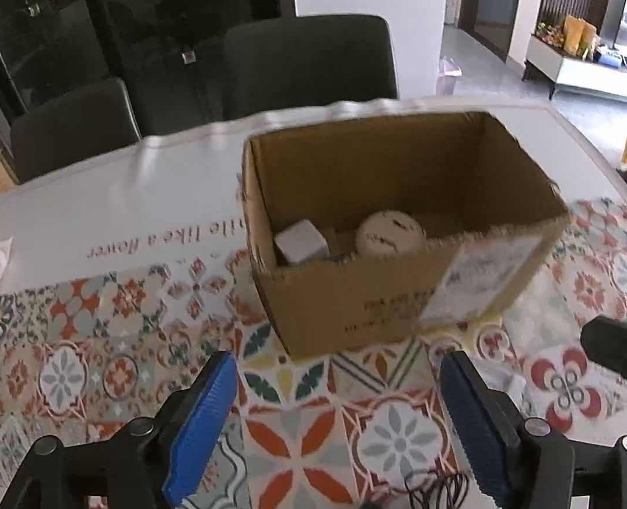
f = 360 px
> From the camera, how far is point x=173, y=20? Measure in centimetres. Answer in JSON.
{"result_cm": 115.4}
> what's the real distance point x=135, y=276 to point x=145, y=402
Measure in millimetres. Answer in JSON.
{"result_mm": 163}
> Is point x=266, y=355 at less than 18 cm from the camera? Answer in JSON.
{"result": false}
